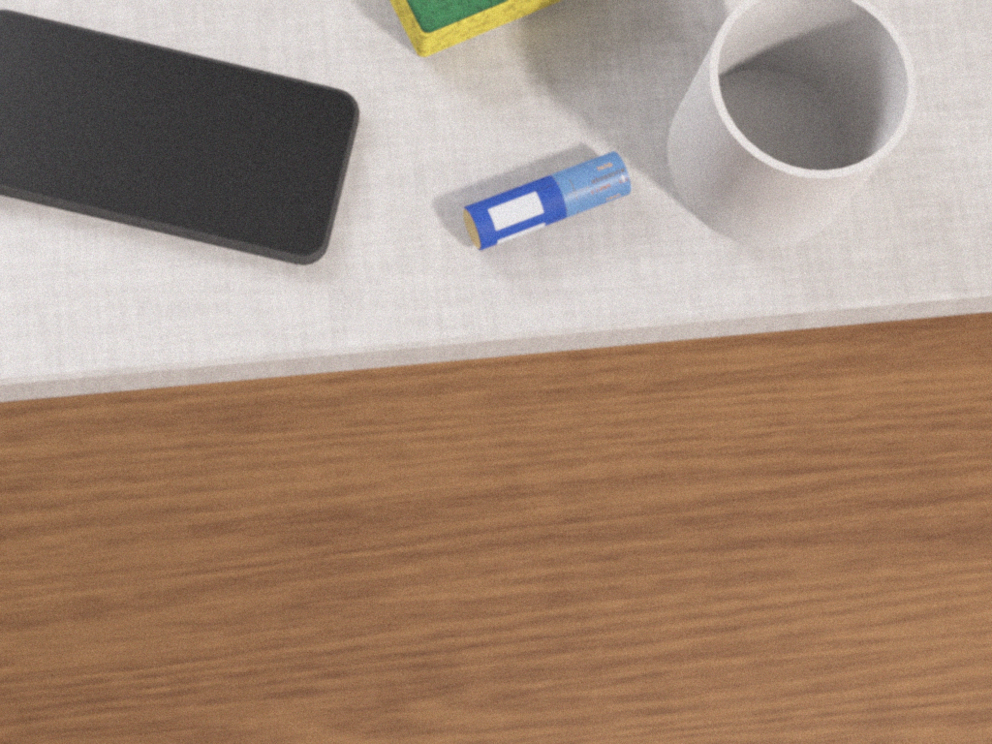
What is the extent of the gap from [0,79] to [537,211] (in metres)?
0.214

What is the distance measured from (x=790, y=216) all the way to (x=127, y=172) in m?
0.255

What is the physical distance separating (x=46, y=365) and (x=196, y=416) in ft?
3.065

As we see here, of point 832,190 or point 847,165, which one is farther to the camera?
point 847,165

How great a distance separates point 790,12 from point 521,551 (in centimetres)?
97.4

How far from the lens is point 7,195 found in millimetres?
763

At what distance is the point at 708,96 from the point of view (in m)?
0.730

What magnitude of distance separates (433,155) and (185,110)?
0.099m

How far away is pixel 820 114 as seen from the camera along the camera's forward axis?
2.656 ft

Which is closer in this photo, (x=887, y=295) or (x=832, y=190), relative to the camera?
(x=832, y=190)

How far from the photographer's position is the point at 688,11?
0.819 m

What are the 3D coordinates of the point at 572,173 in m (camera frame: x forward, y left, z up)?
(0.777, -0.030, 0.077)

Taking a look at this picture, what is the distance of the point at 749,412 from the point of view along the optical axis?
173.7 centimetres

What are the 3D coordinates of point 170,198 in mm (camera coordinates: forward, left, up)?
(765, 125, 67)

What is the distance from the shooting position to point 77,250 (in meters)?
0.765

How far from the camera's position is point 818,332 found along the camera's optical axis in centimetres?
176.3

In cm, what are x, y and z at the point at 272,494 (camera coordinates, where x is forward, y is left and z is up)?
(167.2, 18.8, -10.3)

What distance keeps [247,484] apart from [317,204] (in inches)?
36.41

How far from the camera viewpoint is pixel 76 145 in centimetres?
76.6

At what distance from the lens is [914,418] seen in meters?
1.753
